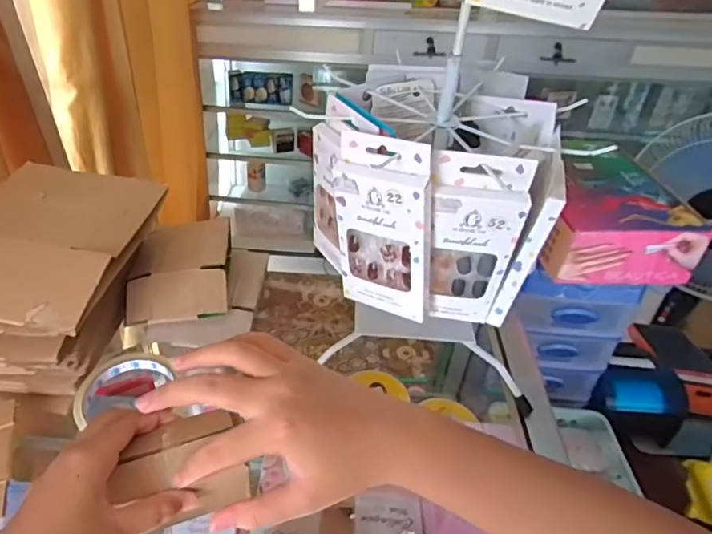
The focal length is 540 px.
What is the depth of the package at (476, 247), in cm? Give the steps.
Edges: (487, 155), (470, 322)
Real size: about 12.1 cm
Apparent size = sqrt((487 - 470)^2 + (322 - 155)^2) = 168 px
Distance = focal length * real size / apparent size = 540 * 12.1 / 168 = 38.9 cm
